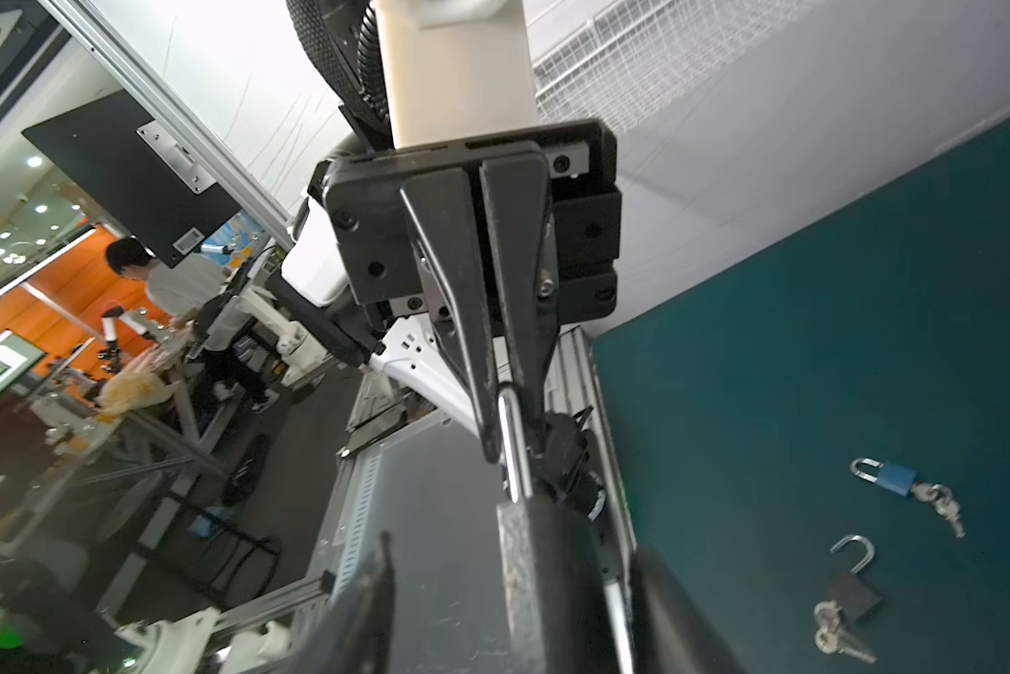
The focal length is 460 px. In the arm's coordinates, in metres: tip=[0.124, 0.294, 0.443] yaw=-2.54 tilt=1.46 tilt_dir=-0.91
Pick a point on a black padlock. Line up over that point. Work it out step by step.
Black padlock: at (556, 598)
Going straight down, the gripper lands: below the image
Offset right in the image ~ 0.013 m
Offset up in the image ~ -0.010 m (measured in the arm's xy plane; from this camera angle, the point appears above the landing spot)
Image right, in the arm's axes = (cos(yaw), sin(yaw)) = (cos(-2.54), sin(-2.54)) = (-0.824, -0.566)
Image up, in the arm's axes = (-sin(yaw), cos(yaw)) = (0.566, -0.824)
Move = offset right * image right + offset up * image up = 0.013 * (-0.824, -0.566) + (-0.010) * (0.566, -0.824) = (-0.016, 0.001) m
New position = tip + move = (0.124, 0.294) + (-0.016, 0.001) = (0.108, 0.295) m
Length of the move = sqrt((-0.016)**2 + 0.001**2) = 0.016 m
Lined up already (within 0.02 m)? 0.016 < 0.02, so yes
